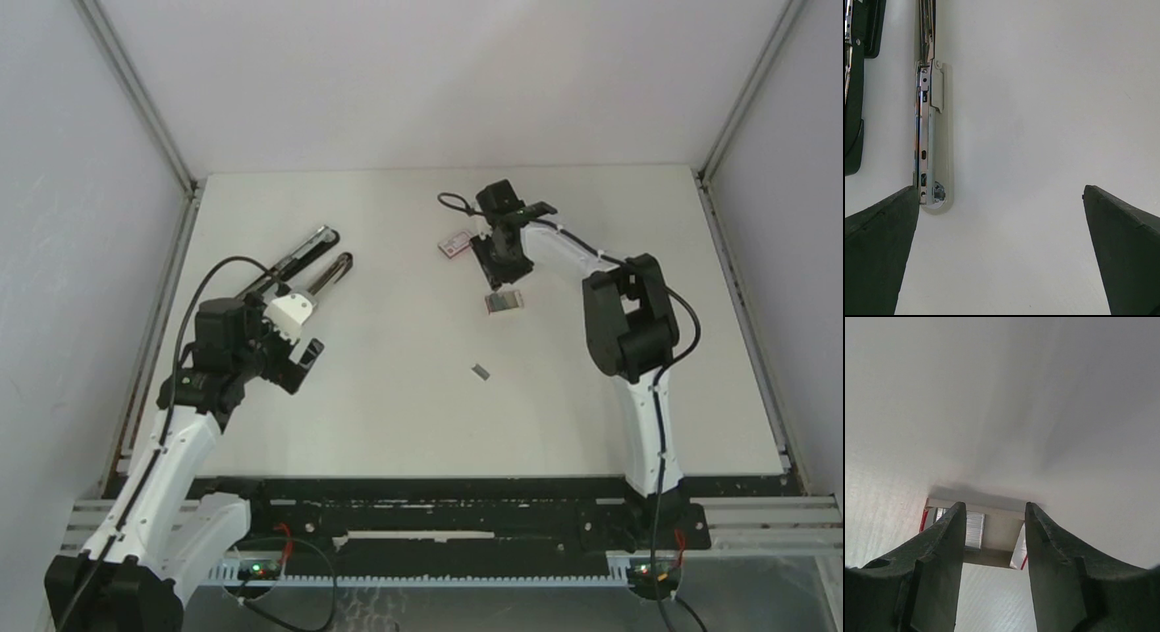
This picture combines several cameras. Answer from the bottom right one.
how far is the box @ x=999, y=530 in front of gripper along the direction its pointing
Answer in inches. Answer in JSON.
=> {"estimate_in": 0.2}
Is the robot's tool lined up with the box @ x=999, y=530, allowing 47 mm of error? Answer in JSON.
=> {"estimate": true}
